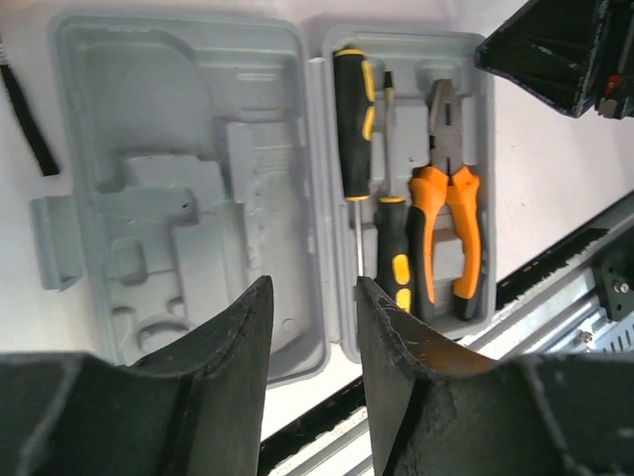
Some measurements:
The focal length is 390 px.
the spot at (x=390, y=31) camera distance (centimetres): 24.1
range offset the spot at (x=348, y=329) behind the spot at (x=19, y=375) (centimetres): 21.1
the spot at (x=116, y=41)/the spot at (x=423, y=338) closer to camera: spot at (x=423, y=338)
farther from lens, the spot at (x=464, y=42) or the spot at (x=539, y=259): spot at (x=539, y=259)
the spot at (x=116, y=41) to the spot at (x=348, y=329) dist (centimetres): 20.5
